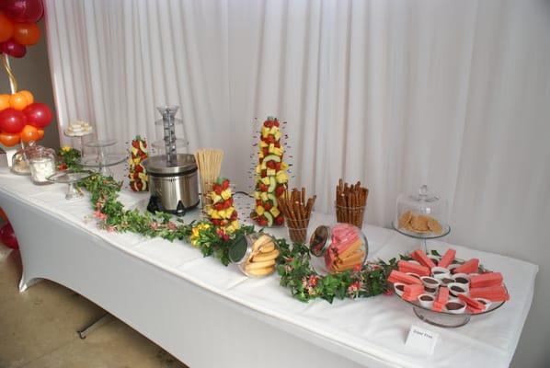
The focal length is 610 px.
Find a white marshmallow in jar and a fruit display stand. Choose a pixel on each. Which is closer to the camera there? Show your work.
White marshmallow in jar: at (42, 165), depth ≈ 337.9 cm
Fruit display stand: at (269, 175), depth ≈ 260.9 cm
Depths: 260.9 < 337.9
Answer: fruit display stand
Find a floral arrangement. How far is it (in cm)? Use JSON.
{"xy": [225, 238], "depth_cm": 246.7}
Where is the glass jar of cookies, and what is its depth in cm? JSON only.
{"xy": [338, 248], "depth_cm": 220.9}
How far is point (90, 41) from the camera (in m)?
3.916
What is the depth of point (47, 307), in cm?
363.3
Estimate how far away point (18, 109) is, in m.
3.835
